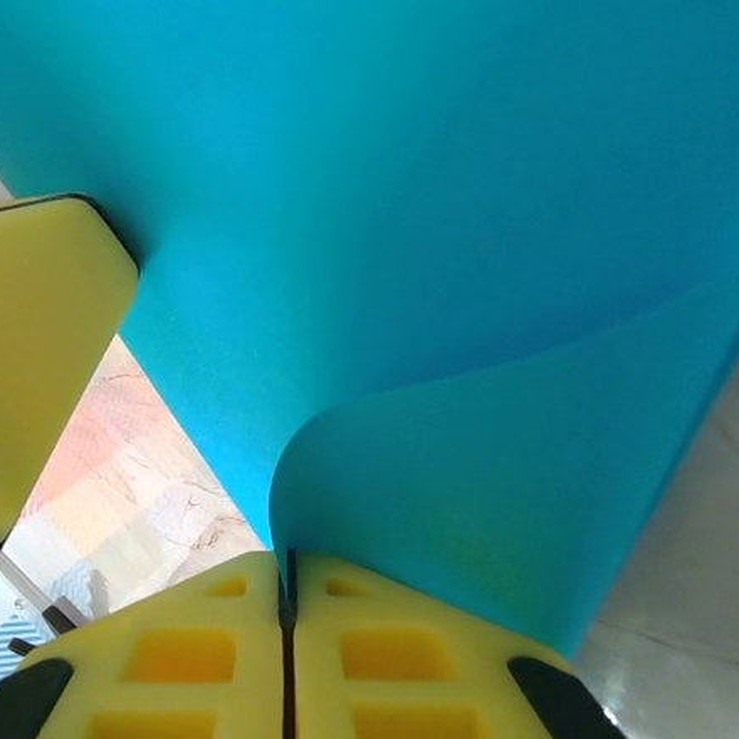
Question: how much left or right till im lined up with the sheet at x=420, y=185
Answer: Just about 11 mm right.

